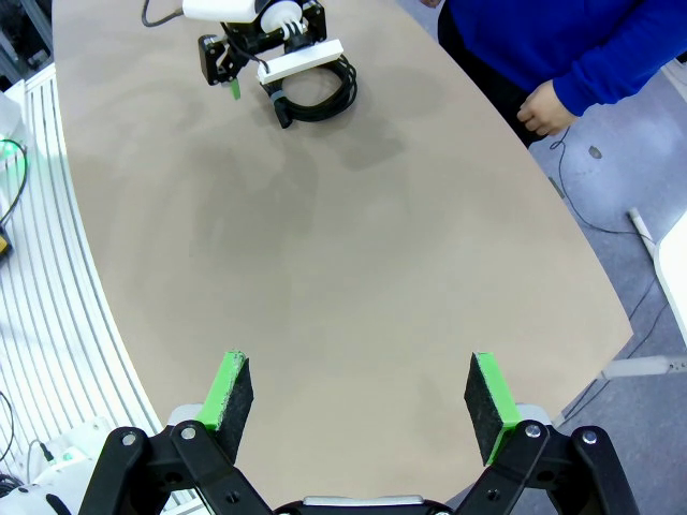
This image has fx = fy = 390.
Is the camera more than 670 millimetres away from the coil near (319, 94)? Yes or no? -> No.
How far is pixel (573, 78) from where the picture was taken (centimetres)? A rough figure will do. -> Roughly 53 centimetres.
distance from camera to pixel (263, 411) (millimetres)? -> Roughly 396 millimetres.
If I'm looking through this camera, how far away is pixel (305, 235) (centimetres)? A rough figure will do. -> Roughly 45 centimetres.
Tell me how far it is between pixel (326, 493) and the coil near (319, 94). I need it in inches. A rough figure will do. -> Roughly 20 inches.
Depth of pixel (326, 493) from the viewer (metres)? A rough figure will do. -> Roughly 0.38 metres.
